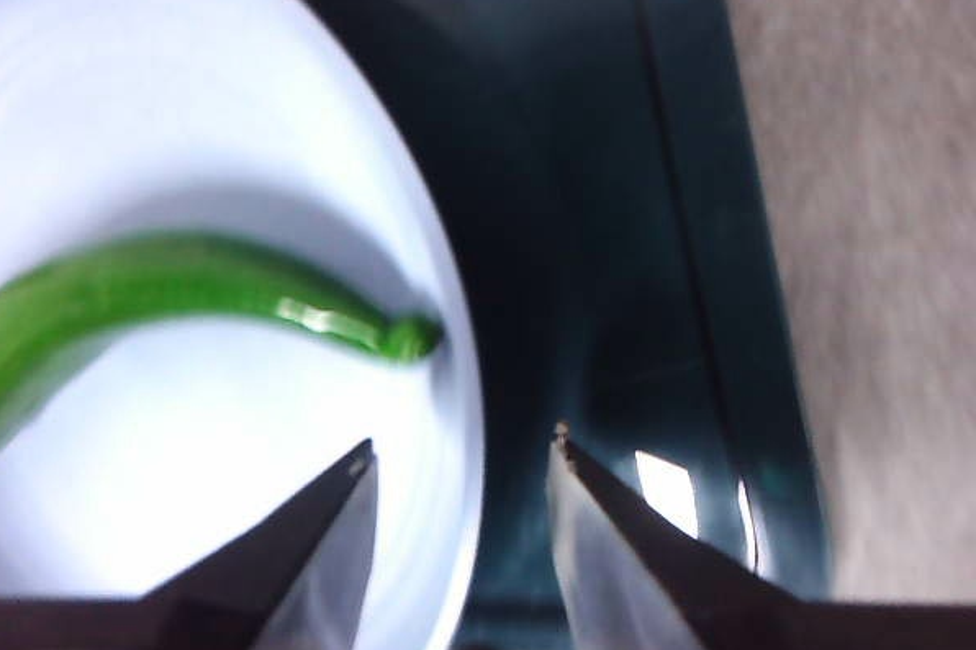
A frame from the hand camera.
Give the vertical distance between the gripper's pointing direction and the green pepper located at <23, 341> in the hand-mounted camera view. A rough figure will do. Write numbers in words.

ten millimetres up

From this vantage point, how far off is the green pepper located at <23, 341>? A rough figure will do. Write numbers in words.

one hundred sixty millimetres

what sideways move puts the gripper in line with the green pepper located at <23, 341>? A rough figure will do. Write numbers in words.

ninety-five millimetres to the left

